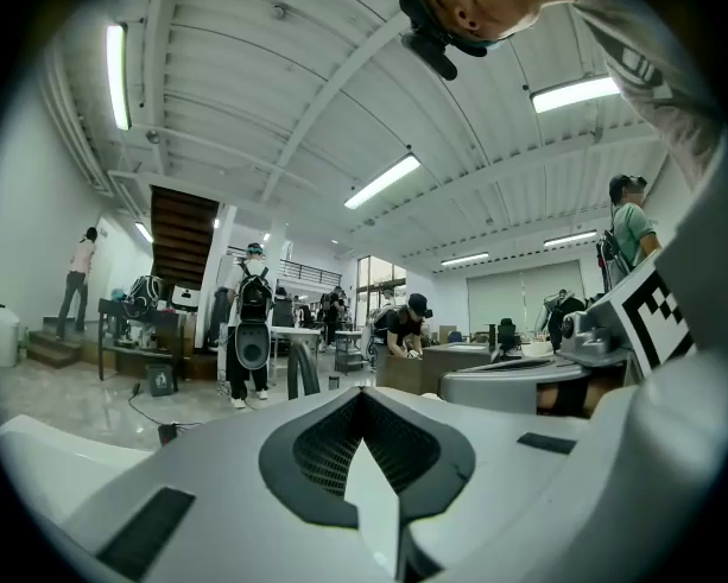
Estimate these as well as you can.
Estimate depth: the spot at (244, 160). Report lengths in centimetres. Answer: 178 cm
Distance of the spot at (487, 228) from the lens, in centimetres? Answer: 302 cm
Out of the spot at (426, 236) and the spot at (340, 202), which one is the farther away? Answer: The spot at (426, 236)
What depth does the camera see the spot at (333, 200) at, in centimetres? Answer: 268 cm
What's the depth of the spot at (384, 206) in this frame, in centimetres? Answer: 278 cm
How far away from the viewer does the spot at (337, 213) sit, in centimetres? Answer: 305 cm
